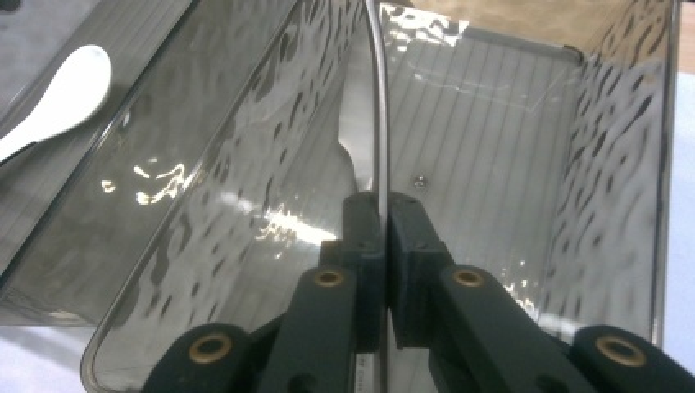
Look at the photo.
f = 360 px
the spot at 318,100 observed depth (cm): 22.0
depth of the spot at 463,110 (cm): 21.7
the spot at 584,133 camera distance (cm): 19.0
